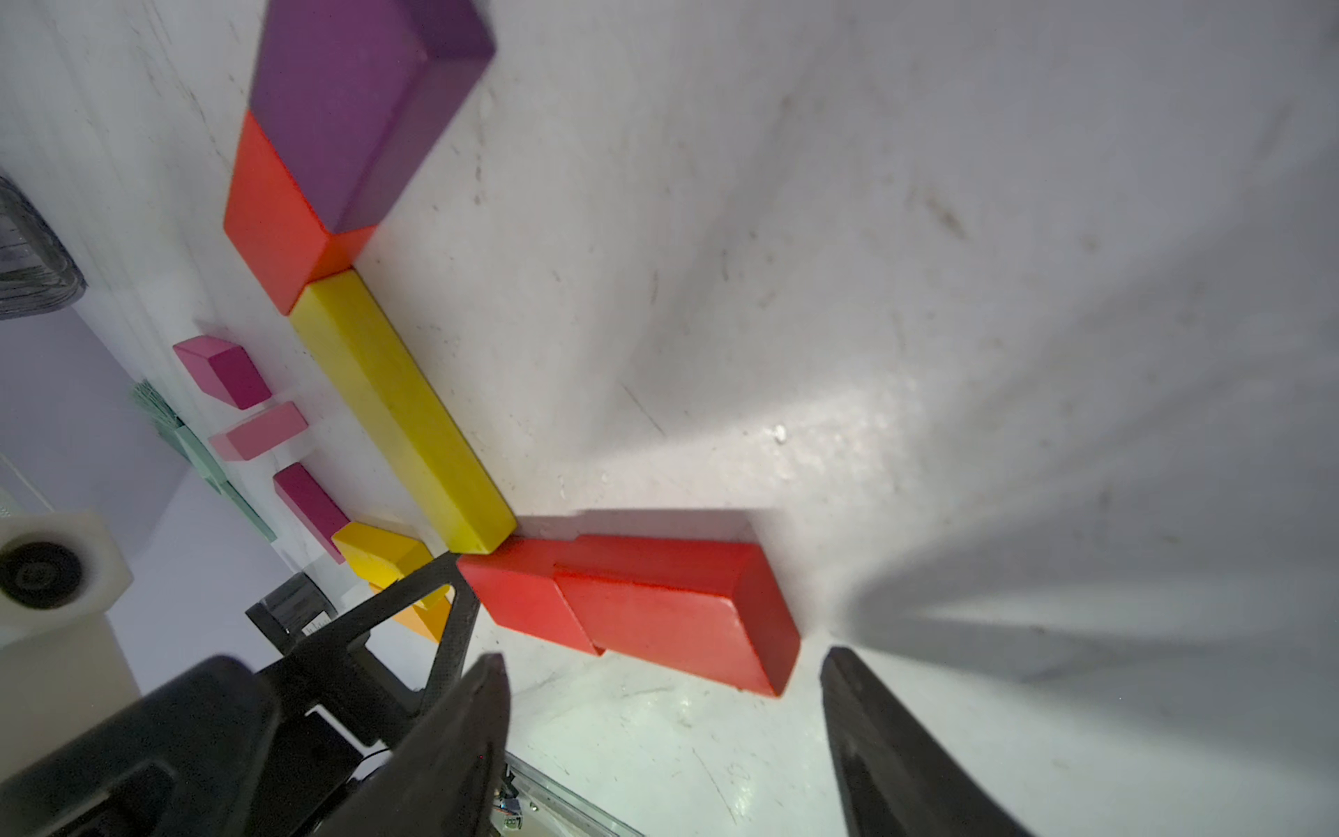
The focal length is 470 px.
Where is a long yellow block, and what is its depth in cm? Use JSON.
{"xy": [341, 323], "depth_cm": 13.3}
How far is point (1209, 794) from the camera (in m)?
0.074
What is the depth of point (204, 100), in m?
0.139
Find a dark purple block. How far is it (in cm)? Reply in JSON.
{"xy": [369, 71], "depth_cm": 7.5}
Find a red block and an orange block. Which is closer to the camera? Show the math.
Red block: at (681, 605), depth ≈ 10.2 cm
Orange block: at (290, 251), depth ≈ 12.3 cm
Compare the depths: 10.2 < 12.3
Closer: red block
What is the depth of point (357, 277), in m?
0.137
